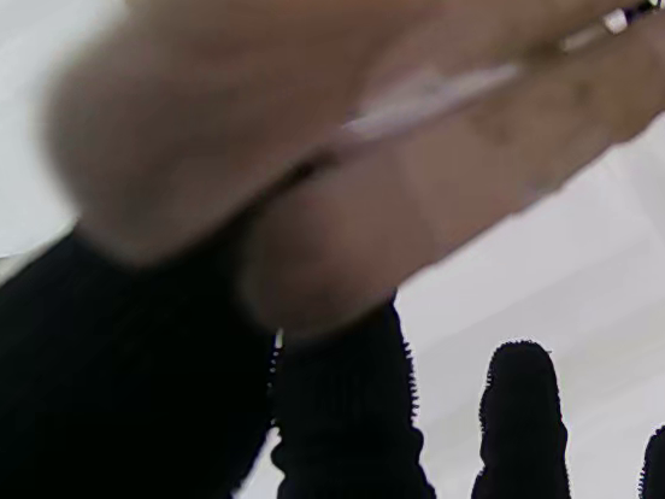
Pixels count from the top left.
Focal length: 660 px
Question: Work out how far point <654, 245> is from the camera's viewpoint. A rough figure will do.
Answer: Point <654, 245> sits 391mm from the camera.

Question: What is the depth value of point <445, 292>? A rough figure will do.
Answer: In this image, the depth of point <445, 292> is roughly 449mm.

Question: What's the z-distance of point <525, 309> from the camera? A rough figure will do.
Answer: Point <525, 309> has a depth from the camera of 426mm.

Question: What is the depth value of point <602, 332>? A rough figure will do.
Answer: The camera is separated from point <602, 332> by 407mm.

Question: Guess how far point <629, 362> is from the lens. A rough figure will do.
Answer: Along the camera's viewing axis, point <629, 362> is 402mm out.

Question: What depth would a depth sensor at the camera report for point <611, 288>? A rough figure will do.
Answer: Point <611, 288> sits 403mm from the camera.

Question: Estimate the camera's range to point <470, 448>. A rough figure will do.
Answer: From the viewpoint of this photo, point <470, 448> is 451mm away.

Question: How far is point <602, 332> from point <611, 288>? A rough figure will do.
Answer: A string stretched from point <602, 332> to point <611, 288> would measure 30mm.

